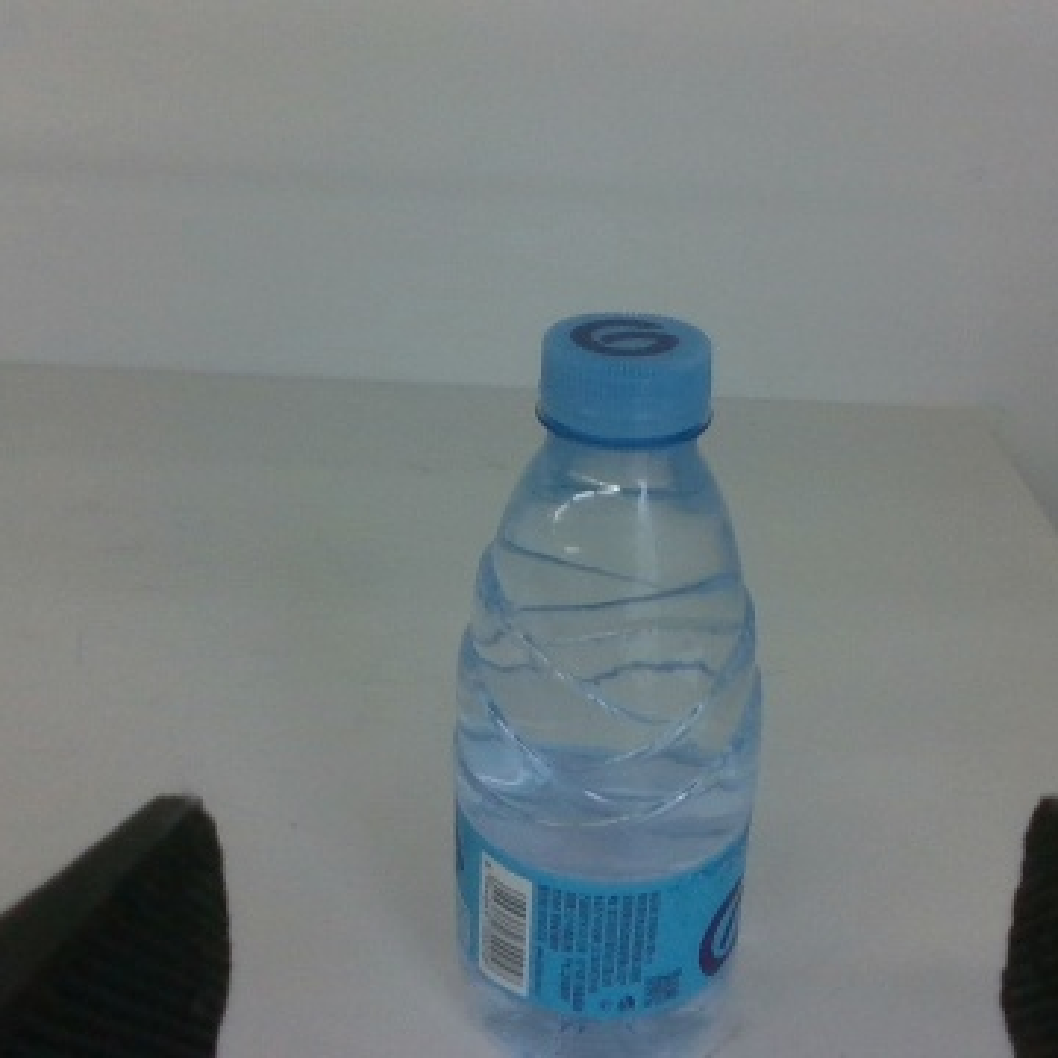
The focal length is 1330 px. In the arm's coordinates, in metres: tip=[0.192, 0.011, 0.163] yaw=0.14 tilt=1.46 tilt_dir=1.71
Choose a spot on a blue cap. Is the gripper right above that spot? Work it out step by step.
Blue cap: pixel (621, 362)
Spot straight below the gripper: below the image
Error right in the image ≈ 0.004 m
Error up in the image ≈ 0.127 m
Image right, in the arm's axes = (cos(yaw), sin(yaw)) = (cos(0.14), sin(0.14)) = (0.990, 0.140)
Image up, in the arm's axes = (-sin(yaw), cos(yaw)) = (-0.140, 0.990)
Move = error right · image right + error up · image up = 0.004 · (0.990, 0.140) + 0.127 · (-0.140, 0.990) = (-0.014, 0.126) m
New position = tip + move = (0.192, 0.011) + (-0.014, 0.126) = (0.178, 0.137) m
Distance to move = √((-0.014)² + 0.126²) = 0.127 m
Lined up (within 0.02 m)? 0.127 ≥ 0.02, so no
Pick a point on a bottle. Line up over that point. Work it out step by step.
Bottle: pixel (606, 733)
Spot straight below the gripper: below the image
Error right in the image ≈ 0.004 m
Error up in the image ≈ 0.110 m
Image right, in the arm's axes = (cos(yaw), sin(yaw)) = (cos(0.14), sin(0.14)) = (0.990, 0.140)
Image up, in the arm's axes = (-sin(yaw), cos(yaw)) = (-0.140, 0.990)
Move = error right · image right + error up · image up = 0.004 · (0.990, 0.140) + 0.110 · (-0.140, 0.990) = (-0.011, 0.109) m
New position = tip + move = (0.192, 0.011) + (-0.011, 0.109) = (0.181, 0.120) m
Distance to move = √((-0.011)² + 0.109²) = 0.110 m
Already lined up (within 0.02 m)? 0.110 ≥ 0.02, so no
